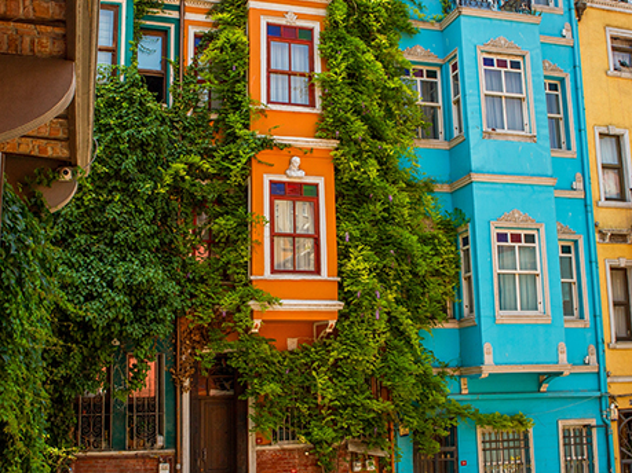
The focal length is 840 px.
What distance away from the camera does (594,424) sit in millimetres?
20474

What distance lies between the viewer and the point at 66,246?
53.8 ft

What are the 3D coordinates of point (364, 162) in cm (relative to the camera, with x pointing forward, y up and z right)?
(1857, 163, 107)

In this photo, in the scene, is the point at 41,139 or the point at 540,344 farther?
the point at 540,344

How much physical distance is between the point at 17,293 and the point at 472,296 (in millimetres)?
13516

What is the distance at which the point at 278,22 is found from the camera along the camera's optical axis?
61.5ft

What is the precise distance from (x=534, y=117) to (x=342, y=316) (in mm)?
7114

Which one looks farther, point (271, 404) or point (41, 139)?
point (271, 404)

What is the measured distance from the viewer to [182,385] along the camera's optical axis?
57.1 ft

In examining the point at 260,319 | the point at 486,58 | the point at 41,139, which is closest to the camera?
the point at 41,139

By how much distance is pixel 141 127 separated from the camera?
17268 millimetres

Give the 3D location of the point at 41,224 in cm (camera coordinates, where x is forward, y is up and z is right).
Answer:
(921, 13, -297)

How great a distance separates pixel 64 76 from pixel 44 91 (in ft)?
0.60

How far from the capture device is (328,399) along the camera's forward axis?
17.6 meters

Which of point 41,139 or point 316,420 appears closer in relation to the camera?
point 41,139

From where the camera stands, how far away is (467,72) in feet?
66.0

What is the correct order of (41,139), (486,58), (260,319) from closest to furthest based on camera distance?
(41,139) → (260,319) → (486,58)

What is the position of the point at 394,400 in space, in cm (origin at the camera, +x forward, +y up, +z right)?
(1833, -355, 170)

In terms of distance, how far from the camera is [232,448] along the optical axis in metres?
18.1

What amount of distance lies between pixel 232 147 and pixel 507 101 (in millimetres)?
7128

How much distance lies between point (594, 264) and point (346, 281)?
23.2 ft

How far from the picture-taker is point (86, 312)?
15663 mm

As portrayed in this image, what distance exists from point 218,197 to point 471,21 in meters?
7.74
